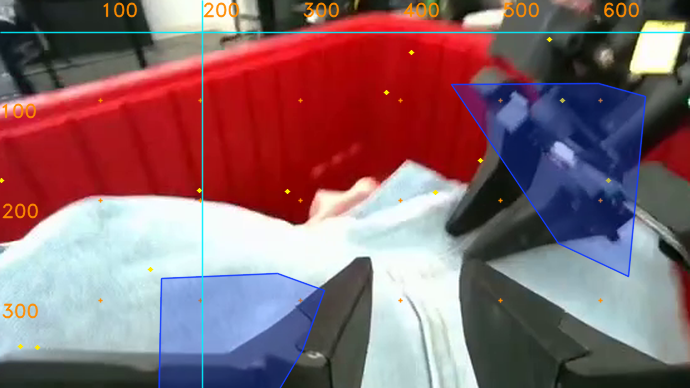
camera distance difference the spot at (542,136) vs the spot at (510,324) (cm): 16.3
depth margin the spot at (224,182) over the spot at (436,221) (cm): 9.6
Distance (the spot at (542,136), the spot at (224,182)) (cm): 25.2
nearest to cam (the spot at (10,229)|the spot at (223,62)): spot at (10,229)
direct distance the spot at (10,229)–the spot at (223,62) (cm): 17.9
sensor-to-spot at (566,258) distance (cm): 22.0
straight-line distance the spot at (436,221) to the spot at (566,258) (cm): 7.9
